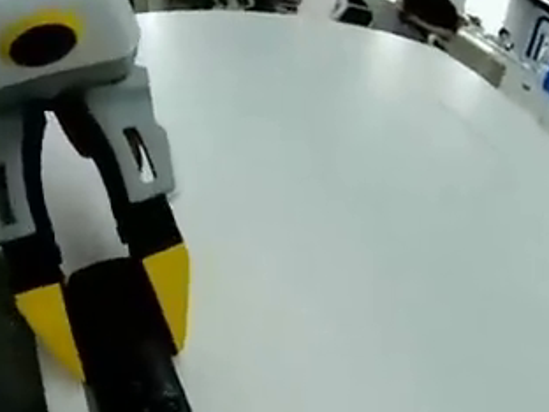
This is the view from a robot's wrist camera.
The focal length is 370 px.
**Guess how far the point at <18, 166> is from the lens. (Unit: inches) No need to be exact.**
I'd estimate 5 in.

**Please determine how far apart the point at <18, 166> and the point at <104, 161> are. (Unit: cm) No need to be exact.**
Straight line: 4 cm.

